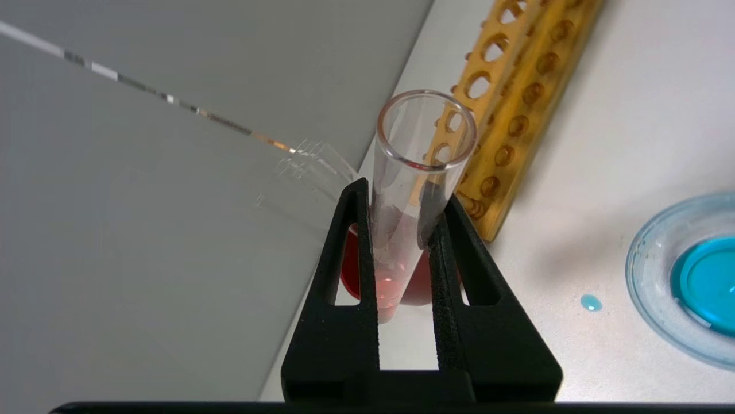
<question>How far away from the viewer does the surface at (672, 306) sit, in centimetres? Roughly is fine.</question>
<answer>Roughly 23 centimetres from the viewpoint.</answer>
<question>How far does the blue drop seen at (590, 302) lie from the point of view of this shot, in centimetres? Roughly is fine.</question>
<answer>I'd say 26 centimetres.</answer>
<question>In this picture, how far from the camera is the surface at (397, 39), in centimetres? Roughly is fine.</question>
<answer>Around 46 centimetres.</answer>
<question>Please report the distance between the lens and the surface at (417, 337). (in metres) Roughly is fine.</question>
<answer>Looks like 0.36 metres.</answer>
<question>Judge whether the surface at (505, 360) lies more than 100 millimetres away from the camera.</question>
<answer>nope</answer>
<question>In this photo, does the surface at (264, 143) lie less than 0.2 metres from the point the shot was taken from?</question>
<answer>nope</answer>
